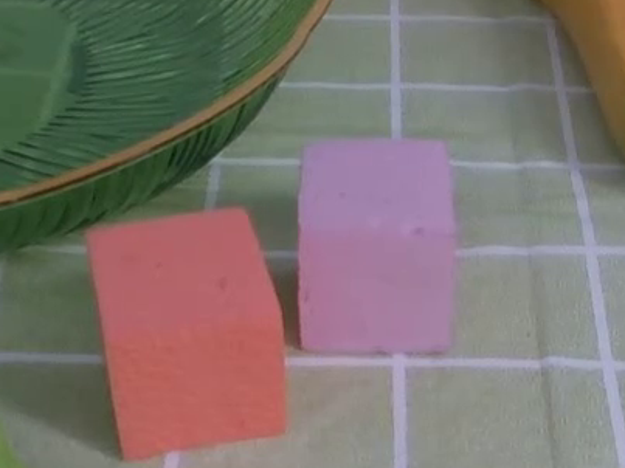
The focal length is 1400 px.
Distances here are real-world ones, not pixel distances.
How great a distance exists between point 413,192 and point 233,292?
0.049 m

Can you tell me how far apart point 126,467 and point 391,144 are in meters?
0.093

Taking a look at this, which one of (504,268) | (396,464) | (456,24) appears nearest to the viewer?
(396,464)

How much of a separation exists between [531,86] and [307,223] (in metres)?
0.129

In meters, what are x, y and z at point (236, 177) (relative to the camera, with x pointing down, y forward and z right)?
(-0.015, 0.372, -0.020)

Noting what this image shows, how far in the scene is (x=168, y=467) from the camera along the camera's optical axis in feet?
0.959

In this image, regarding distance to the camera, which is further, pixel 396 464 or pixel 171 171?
pixel 171 171

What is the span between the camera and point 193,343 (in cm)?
27.9

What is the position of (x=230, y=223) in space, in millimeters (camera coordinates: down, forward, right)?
(-2, 301, -17)

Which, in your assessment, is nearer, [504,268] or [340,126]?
[504,268]

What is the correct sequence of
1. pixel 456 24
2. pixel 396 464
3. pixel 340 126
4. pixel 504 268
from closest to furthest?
pixel 396 464 < pixel 504 268 < pixel 340 126 < pixel 456 24

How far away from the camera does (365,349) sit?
0.317 metres

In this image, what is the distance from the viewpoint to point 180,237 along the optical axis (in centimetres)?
29.7

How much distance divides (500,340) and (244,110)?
0.274 feet

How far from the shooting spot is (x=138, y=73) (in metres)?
0.411

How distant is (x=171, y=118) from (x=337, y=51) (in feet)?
0.204

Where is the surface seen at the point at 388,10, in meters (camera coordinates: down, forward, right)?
(-0.069, 0.441, 0.024)

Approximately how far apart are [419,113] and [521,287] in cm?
8.0

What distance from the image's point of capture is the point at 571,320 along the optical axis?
1.064ft

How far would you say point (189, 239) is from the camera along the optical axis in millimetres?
296

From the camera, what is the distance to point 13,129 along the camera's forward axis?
0.390 m

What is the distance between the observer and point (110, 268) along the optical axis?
290 mm
